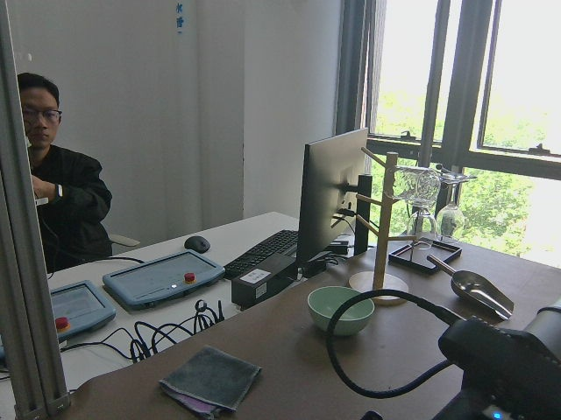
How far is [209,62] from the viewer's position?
8.239ft

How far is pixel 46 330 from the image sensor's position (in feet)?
1.83

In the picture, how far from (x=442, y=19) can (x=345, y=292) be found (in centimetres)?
89.7

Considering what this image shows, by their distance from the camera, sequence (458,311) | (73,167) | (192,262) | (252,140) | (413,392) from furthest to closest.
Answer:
(252,140)
(73,167)
(192,262)
(458,311)
(413,392)

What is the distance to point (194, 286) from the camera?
3.751 feet

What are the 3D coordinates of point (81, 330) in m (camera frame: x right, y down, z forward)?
(-0.457, 0.272, 0.936)

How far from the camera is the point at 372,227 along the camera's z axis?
1.01m

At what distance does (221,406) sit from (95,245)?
1.19 meters

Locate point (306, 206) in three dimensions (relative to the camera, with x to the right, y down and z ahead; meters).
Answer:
(0.063, -0.014, 1.010)

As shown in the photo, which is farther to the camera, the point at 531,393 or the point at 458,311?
the point at 458,311

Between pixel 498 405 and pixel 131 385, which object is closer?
pixel 498 405

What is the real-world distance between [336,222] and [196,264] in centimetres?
45.1

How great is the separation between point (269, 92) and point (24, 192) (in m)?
2.22

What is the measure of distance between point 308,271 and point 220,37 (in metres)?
1.75

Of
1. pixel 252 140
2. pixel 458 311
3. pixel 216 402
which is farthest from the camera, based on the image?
pixel 252 140

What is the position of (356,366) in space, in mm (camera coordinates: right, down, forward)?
(133, 272, 720)

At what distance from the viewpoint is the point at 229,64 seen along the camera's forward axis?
242.6 centimetres

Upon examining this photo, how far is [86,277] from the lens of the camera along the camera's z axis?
1.22 metres

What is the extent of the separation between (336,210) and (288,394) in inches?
25.39

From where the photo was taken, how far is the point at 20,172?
0.50m

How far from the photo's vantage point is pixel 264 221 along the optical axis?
178.9 cm

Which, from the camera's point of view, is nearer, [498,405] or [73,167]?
[498,405]

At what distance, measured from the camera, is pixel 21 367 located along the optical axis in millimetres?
546
